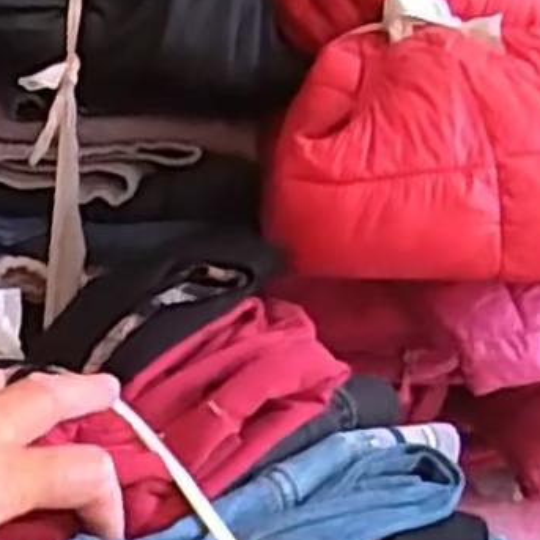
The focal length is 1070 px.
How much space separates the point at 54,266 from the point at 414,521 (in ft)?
0.958

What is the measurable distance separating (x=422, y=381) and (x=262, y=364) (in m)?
0.209

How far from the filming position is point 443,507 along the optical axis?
17.24 inches

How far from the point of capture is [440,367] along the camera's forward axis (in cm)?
62.0

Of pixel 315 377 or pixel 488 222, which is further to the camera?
pixel 488 222

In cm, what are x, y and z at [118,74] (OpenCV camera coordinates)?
(-8.3, -10.7, 59.1)

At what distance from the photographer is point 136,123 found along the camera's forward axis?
625mm

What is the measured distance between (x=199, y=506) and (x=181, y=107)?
28.7 cm

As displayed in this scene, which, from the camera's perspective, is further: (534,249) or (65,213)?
(65,213)

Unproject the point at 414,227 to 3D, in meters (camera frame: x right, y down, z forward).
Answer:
(0.072, -0.021, 0.538)

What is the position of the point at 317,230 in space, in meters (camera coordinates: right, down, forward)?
(0.024, -0.020, 0.539)

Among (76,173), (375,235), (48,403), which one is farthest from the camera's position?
(76,173)

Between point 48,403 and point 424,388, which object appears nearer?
point 48,403

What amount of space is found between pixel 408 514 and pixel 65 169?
0.295 meters

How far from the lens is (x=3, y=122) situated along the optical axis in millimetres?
597

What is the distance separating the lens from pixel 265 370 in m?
0.442

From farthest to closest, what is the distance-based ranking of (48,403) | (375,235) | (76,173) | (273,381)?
(76,173), (375,235), (273,381), (48,403)

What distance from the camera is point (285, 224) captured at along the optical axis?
1.770ft

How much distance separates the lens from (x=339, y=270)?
1.830 feet

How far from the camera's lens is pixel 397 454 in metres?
0.453

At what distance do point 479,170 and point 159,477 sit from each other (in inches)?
9.41

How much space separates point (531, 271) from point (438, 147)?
0.087 meters

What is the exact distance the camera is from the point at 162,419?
443 millimetres
